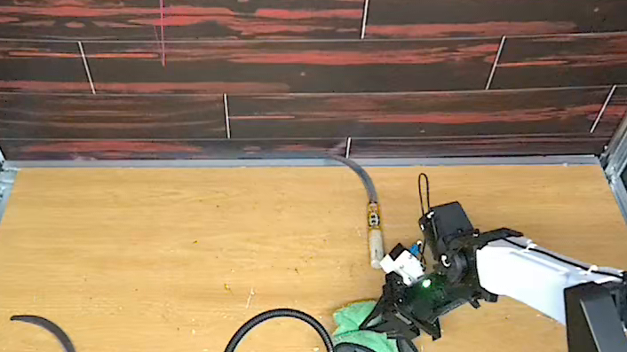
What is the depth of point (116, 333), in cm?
101.1
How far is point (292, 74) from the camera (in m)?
1.085
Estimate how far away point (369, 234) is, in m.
1.104
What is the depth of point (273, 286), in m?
1.053
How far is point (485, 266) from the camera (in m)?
0.740
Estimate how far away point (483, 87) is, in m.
1.119
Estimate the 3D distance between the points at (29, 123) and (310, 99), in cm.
51.6
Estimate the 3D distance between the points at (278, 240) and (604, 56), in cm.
61.9
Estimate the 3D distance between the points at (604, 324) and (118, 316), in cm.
70.5
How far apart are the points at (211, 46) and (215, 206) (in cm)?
27.7
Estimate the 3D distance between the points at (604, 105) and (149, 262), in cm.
84.7
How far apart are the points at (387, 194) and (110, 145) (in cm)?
52.6
